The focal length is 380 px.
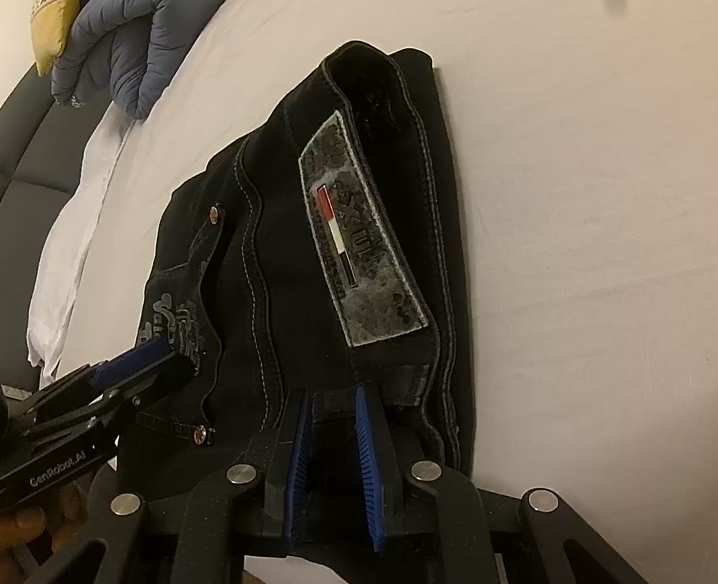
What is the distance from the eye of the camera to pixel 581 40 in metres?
0.120

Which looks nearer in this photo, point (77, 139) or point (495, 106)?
point (495, 106)

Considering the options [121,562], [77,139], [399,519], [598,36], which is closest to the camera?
[121,562]

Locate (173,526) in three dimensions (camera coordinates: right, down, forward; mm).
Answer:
(-36, 45, 58)

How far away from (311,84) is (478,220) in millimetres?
88

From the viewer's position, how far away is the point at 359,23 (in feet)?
0.794

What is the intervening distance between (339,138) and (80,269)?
115.0cm

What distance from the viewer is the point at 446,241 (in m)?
0.134

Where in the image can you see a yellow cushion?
[54, 5]

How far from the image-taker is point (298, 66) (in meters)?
0.281

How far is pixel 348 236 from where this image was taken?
13.7cm

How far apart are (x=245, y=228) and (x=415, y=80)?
4.41 inches

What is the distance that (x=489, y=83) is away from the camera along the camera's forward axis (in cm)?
14.9

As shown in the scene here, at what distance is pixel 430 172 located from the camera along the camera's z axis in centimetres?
13.9

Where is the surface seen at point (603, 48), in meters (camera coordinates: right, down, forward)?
(0.104, -0.104, 0.112)

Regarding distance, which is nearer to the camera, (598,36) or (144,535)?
(144,535)

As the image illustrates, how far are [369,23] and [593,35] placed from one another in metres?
0.172

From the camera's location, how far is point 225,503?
6.2 cm
